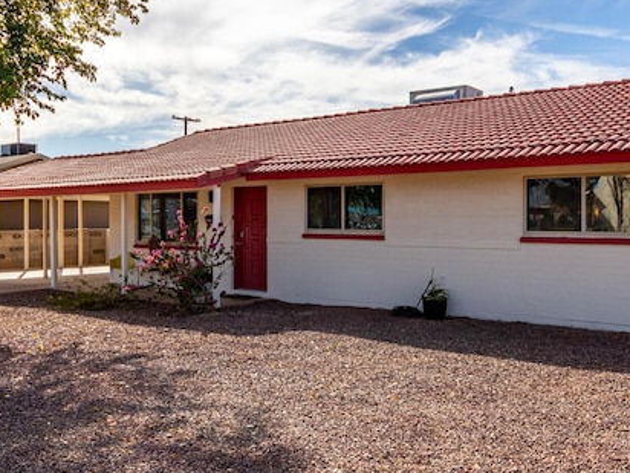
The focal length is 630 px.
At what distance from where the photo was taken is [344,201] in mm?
12052

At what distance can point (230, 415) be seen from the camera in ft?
18.1

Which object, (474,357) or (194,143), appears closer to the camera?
(474,357)

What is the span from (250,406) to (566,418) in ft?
8.96

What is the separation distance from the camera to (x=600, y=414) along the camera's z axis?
17.3 feet

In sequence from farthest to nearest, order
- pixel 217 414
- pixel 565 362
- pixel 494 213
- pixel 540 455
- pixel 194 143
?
pixel 194 143
pixel 494 213
pixel 565 362
pixel 217 414
pixel 540 455

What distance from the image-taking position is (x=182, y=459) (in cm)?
452

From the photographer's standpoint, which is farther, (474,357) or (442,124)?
(442,124)

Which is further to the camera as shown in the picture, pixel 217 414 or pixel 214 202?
pixel 214 202

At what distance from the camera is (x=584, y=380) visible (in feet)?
21.0

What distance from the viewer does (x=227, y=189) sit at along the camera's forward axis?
1378cm

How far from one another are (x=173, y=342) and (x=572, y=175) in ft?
20.5

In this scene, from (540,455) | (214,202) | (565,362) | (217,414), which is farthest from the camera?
(214,202)

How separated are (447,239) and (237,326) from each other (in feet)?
12.2

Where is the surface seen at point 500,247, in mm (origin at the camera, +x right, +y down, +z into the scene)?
(2974, 172, 9904)

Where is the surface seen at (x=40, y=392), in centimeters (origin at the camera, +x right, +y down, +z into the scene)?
(-260, 148, 639)

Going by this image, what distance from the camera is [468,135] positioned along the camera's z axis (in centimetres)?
1107

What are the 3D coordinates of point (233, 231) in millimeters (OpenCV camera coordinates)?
(-1722, -109, 13742)

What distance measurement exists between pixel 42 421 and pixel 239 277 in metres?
8.53

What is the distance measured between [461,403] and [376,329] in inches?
148

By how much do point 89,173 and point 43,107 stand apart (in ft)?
13.0

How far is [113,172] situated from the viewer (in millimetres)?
15822

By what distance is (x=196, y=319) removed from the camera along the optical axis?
35.7 feet
